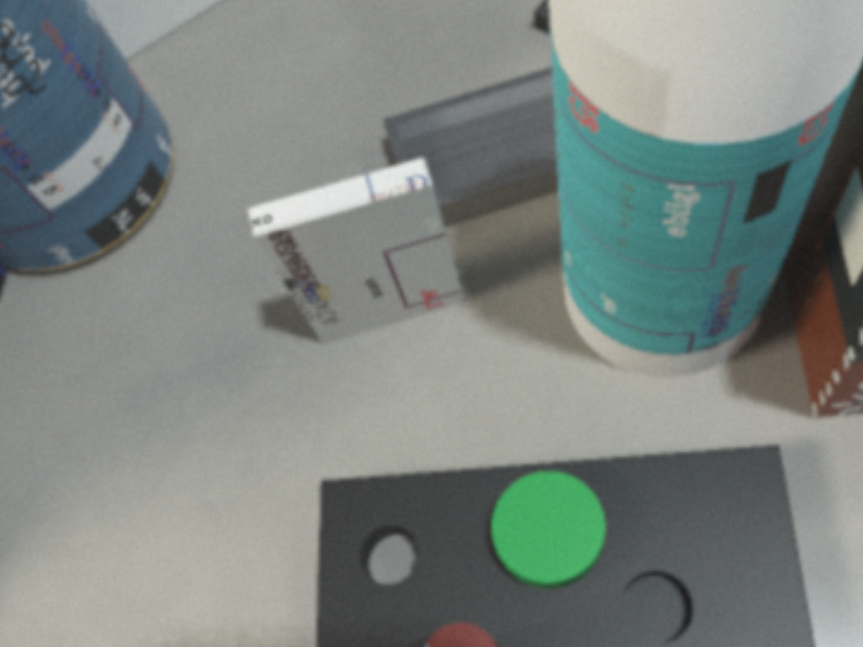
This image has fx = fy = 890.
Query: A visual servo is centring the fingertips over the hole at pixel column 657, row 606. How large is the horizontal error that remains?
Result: about 0.053 m
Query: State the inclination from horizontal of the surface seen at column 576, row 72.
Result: about 90°
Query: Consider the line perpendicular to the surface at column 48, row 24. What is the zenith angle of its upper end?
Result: about 90°
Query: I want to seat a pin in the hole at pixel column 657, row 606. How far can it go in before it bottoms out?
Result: about 0.006 m
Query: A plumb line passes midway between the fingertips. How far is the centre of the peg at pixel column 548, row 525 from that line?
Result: about 0.054 m
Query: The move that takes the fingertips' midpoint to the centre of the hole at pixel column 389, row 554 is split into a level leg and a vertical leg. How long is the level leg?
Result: about 0.053 m
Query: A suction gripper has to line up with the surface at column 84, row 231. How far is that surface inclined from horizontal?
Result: about 90°
